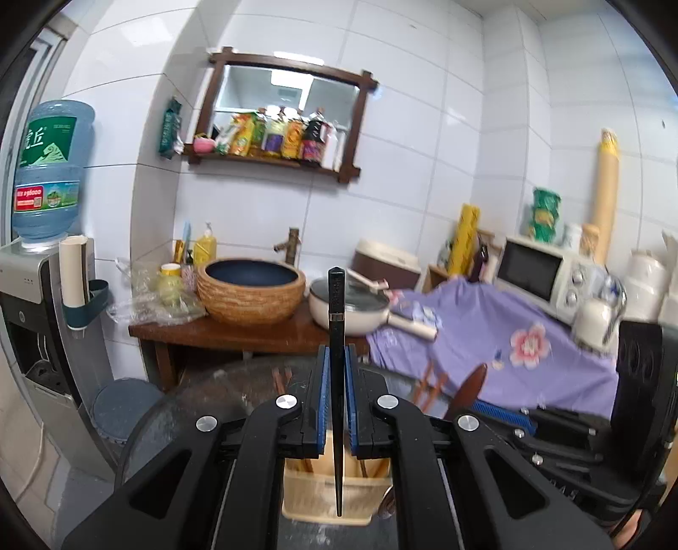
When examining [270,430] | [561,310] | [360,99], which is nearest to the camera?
[270,430]

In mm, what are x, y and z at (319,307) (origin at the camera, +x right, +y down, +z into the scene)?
(-61, 73, 836)

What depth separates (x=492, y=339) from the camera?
0.84 m

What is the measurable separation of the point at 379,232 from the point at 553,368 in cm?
95.9

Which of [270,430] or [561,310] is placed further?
[561,310]

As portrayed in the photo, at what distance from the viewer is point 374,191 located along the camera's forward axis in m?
1.16

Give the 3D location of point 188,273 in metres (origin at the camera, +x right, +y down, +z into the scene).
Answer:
(-0.576, -0.043, 0.880)

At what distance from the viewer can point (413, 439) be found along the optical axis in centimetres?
6.2

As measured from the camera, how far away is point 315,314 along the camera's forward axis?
0.86 metres

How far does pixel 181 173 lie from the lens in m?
0.90

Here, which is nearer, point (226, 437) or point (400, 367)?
point (226, 437)

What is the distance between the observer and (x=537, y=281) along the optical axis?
799 millimetres

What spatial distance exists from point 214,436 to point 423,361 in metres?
0.85

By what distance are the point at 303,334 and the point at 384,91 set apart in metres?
1.17

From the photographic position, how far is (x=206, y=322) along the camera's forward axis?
2.480 feet

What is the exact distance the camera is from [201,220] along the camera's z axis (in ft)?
3.25

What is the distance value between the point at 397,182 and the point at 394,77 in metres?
0.58

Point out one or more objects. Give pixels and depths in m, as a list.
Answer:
- black chopstick (338,381): 0.113 m
